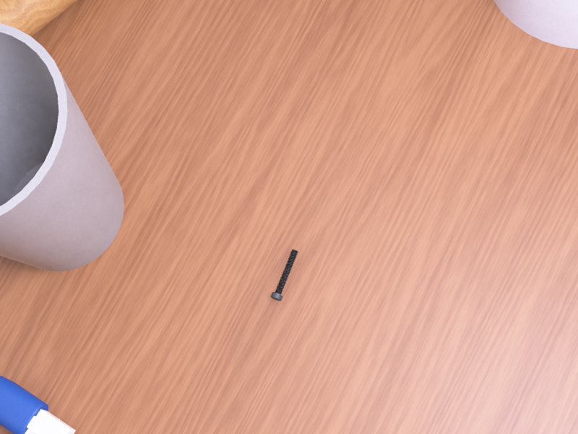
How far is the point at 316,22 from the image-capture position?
1.415 ft

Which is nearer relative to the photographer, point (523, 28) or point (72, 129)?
point (72, 129)

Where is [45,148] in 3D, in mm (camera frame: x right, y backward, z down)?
(-104, -417, -29)

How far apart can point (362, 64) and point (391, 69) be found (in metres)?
0.013

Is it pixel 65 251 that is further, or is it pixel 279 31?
pixel 279 31

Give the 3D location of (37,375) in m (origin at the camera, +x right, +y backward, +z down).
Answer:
(-0.103, -0.402, 0.065)

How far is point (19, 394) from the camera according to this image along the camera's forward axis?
0.389 meters

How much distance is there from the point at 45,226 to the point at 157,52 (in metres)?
0.123

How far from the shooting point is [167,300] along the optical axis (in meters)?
0.403

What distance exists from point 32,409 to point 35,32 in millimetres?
168

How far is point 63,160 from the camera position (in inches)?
12.86

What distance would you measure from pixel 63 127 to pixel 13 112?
0.077m

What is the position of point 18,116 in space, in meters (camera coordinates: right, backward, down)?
(-0.109, -0.393, -0.040)

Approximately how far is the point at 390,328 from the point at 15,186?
172mm

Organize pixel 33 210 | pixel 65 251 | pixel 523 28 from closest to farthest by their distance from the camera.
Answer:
pixel 33 210 < pixel 65 251 < pixel 523 28

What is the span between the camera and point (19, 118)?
39.4 cm

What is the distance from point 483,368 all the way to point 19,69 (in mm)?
208

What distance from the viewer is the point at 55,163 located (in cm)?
32.1

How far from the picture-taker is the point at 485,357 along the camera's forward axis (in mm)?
378

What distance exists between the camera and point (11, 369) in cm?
40.4

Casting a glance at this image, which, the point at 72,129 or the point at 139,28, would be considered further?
the point at 139,28

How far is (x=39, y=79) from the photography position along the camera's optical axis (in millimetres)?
360

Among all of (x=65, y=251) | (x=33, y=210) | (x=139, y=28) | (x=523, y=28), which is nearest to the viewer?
(x=33, y=210)
